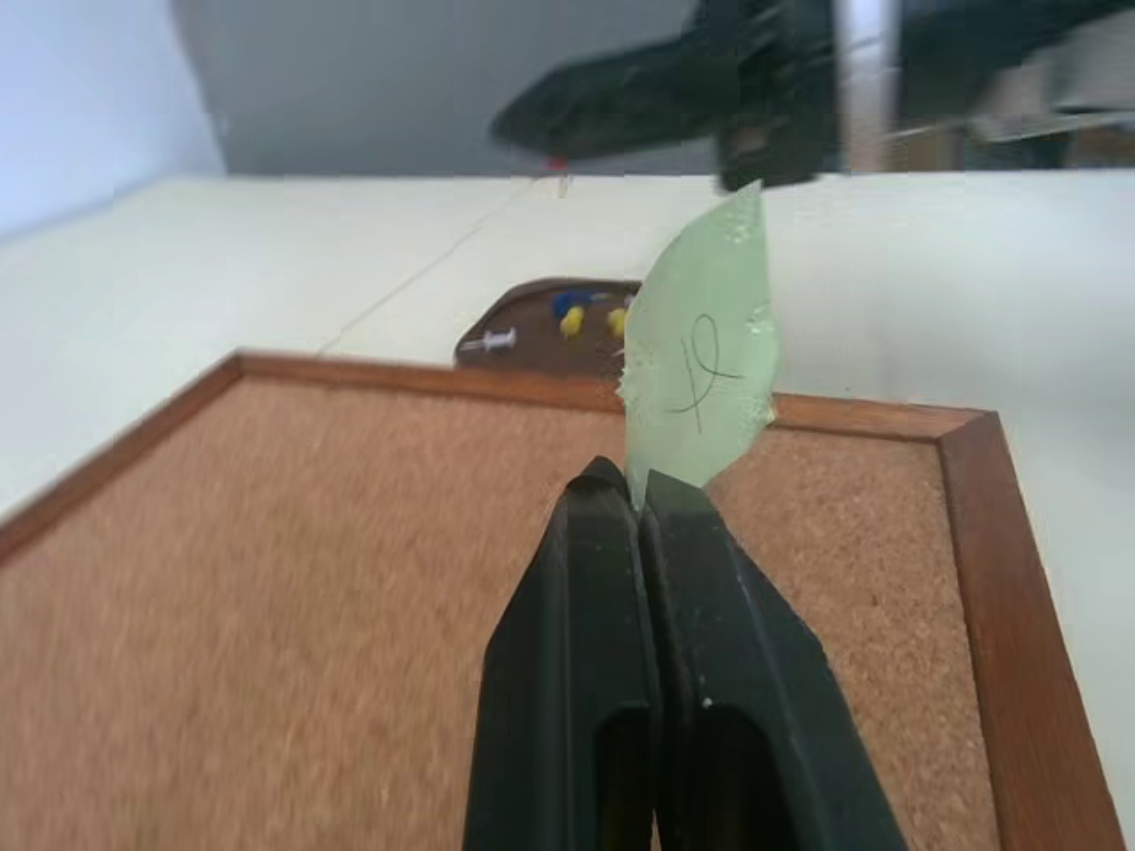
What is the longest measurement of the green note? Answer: 4 centimeters
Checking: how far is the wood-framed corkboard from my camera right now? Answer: 21 centimeters
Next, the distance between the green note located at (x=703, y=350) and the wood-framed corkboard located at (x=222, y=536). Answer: 16 centimeters
